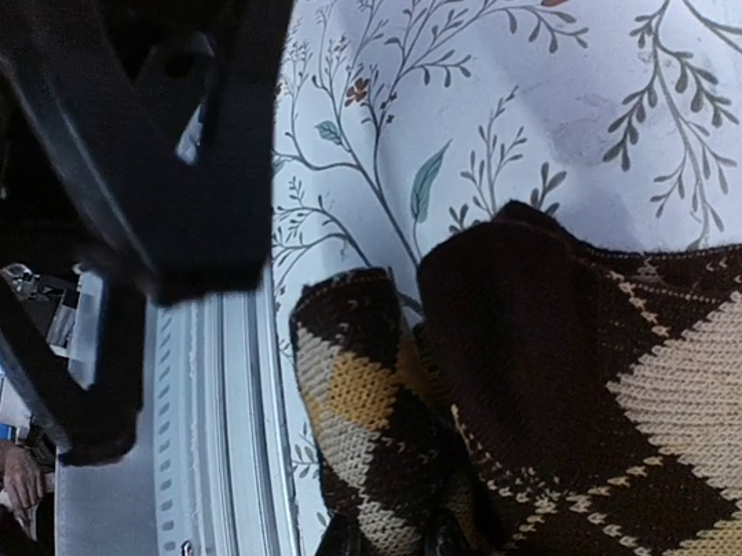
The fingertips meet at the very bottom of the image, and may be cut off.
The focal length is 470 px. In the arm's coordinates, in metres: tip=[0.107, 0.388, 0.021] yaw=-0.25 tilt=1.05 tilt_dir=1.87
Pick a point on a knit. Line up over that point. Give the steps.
Knit: pixel (632, 401)
Going straight down, the gripper lands at: (395, 528)
Offset right in the picture ≈ 0.052 m
Offset up in the picture ≈ 0.022 m
Picture right, in the arm's axes = (cos(yaw), sin(yaw)) = (cos(-0.25), sin(-0.25)) = (0.969, -0.247)
Picture up, in the arm's axes = (-sin(yaw), cos(yaw)) = (0.247, 0.969)
Move = offset right * picture right + offset up * picture up = 0.052 * (0.969, -0.247) + 0.022 * (0.247, 0.969) = (0.056, 0.008) m
Goal = tip + move = (0.107, 0.388) + (0.056, 0.008) = (0.163, 0.396) m
Length of the move = sqrt(0.056^2 + 0.008^2) = 0.057 m
Lined up to begin with (within 0.02 m)? 0.057 >= 0.02, so no
